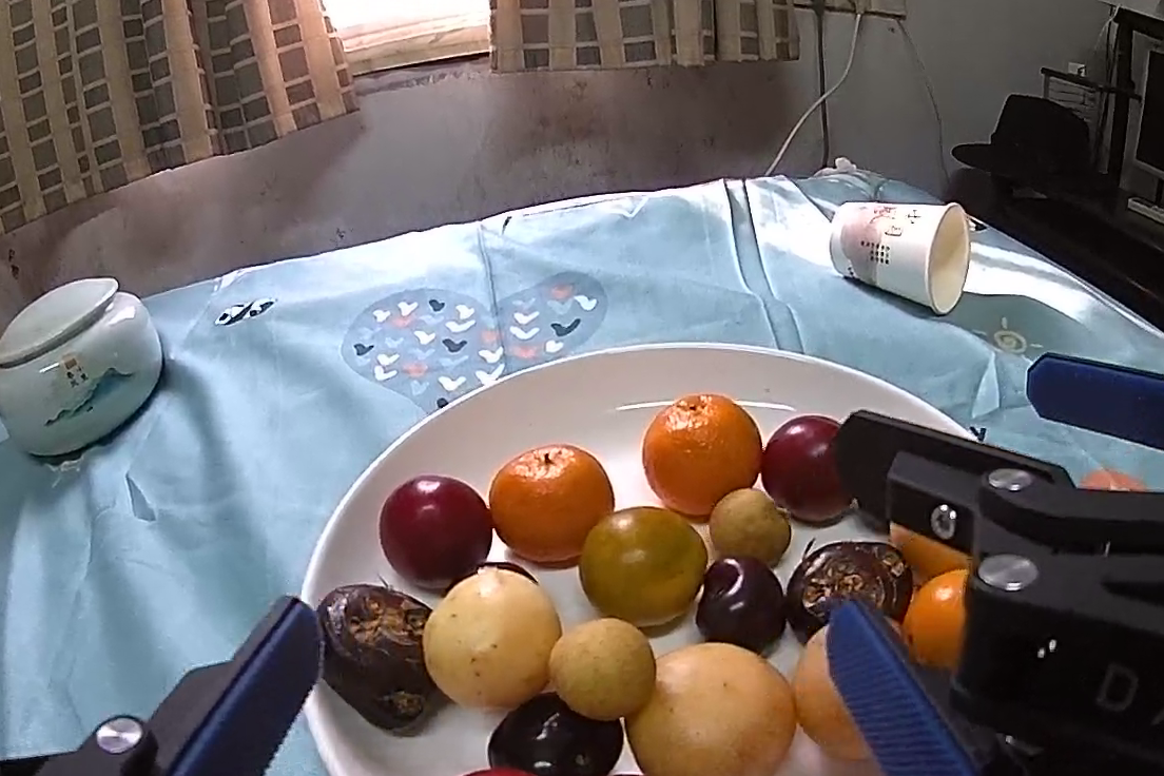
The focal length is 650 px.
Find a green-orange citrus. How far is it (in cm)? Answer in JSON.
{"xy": [642, 566], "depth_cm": 19.1}
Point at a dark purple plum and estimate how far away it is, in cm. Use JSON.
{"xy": [557, 747], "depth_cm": 14.7}
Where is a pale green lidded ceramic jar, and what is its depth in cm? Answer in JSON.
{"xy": [77, 367], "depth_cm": 31.7}
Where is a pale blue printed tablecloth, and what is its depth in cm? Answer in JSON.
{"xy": [171, 549], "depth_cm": 26.0}
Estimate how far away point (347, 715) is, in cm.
16.5
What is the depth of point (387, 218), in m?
0.980
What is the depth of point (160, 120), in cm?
68.1
